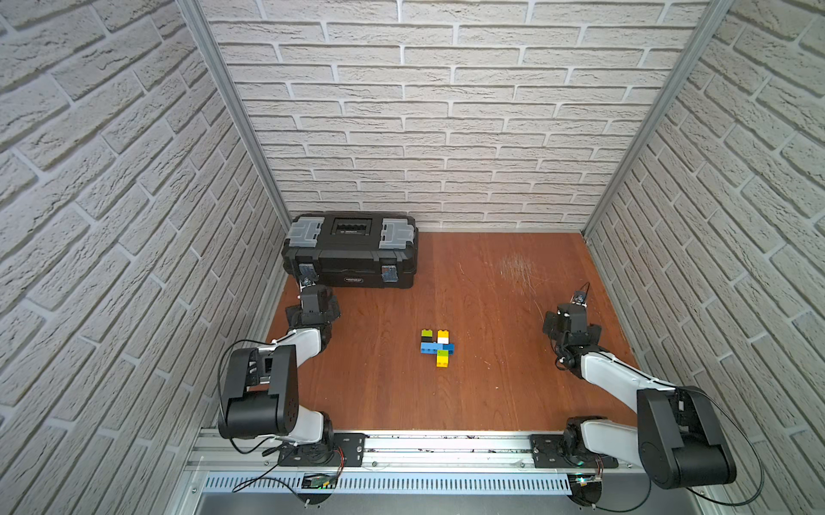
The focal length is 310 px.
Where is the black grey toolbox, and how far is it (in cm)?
(321, 249), 92.1 cm
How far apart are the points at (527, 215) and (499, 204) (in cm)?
12.5
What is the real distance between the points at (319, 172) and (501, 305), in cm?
76.4
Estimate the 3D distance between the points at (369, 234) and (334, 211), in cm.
31.0
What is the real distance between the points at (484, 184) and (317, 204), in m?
0.628
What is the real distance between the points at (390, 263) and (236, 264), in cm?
45.1
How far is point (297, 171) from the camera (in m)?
1.074
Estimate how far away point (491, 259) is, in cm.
114.8
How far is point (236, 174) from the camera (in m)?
0.907
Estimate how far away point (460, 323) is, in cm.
98.0
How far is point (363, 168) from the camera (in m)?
1.066
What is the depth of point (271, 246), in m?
1.134
